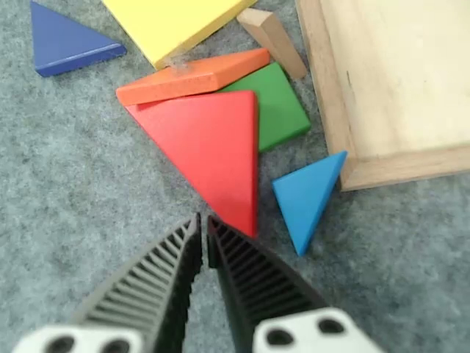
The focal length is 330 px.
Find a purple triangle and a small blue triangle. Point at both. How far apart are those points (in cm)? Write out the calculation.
Purple triangle: pixel (67, 40), depth ≈ 16.8 cm
Small blue triangle: pixel (308, 199), depth ≈ 13.7 cm
Offset in the image plane ≈ 13.9 cm
Depth offset = 16.8 − 13.7 = 3.1 cm
Total distance = √(offset in the image plane² + depth offset²) = √(13.9² + 3.1²) = 14.2 cm
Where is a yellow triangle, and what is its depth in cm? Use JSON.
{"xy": [172, 22], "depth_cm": 16.9}
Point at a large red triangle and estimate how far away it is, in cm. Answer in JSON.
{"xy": [209, 151], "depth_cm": 14.5}
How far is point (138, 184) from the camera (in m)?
0.16
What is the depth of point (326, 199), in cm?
13.7
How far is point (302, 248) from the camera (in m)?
0.14
